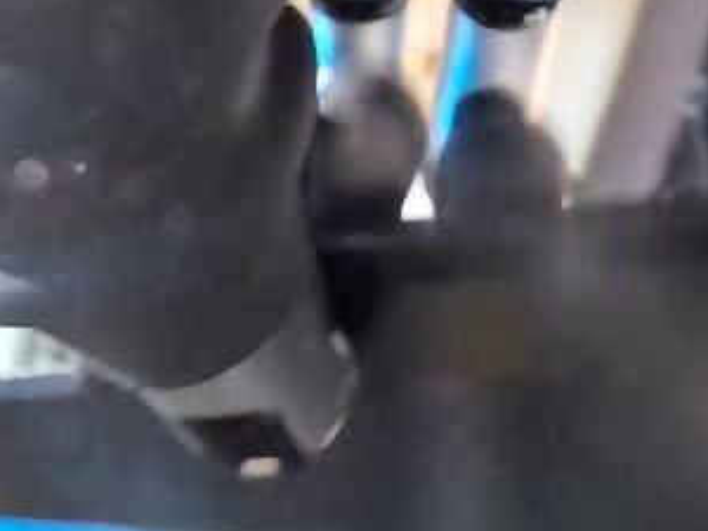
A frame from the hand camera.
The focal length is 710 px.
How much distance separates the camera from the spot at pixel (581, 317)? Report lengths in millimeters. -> 122 mm
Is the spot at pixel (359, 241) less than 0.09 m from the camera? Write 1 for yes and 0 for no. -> 0
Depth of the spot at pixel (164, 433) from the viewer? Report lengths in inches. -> 4.8 in
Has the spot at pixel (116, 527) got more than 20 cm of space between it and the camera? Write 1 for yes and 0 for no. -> 0
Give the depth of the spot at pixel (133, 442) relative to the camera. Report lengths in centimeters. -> 12.3 cm
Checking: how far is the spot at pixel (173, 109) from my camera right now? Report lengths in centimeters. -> 5.4 cm
